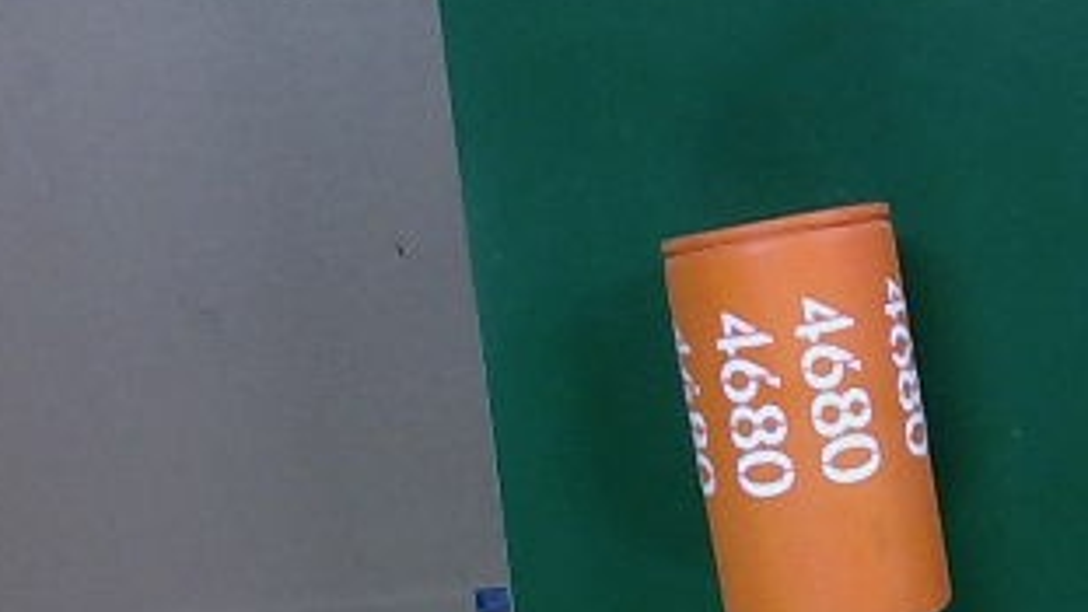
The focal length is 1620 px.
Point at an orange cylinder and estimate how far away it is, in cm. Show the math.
Pixel: (795, 333)
Edges: (696, 448), (920, 412)
Span in the image = √((920 − 696)² + (448 − 412)²) = 227 px
Physical span ≈ 4.5 cm
Distance = focal length × physical span / span in the image = 1620 × 4.5 / 227 = 32.1 cm
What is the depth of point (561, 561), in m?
0.34
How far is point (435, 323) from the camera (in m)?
0.41
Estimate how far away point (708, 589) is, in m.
0.34
